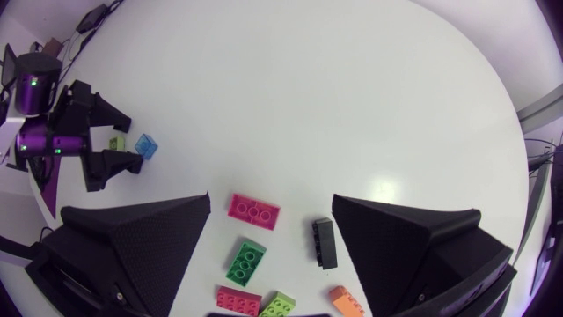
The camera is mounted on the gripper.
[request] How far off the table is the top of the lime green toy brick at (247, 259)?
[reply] Its top is 0.023 m up.
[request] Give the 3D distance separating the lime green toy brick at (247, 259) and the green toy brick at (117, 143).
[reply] It's about 0.310 m.
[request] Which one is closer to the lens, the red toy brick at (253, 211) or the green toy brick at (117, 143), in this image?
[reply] Going with the red toy brick.
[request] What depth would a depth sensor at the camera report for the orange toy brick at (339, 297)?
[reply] It's roughly 0.198 m from the lens.
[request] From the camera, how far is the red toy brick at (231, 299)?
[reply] It's 0.222 m away.
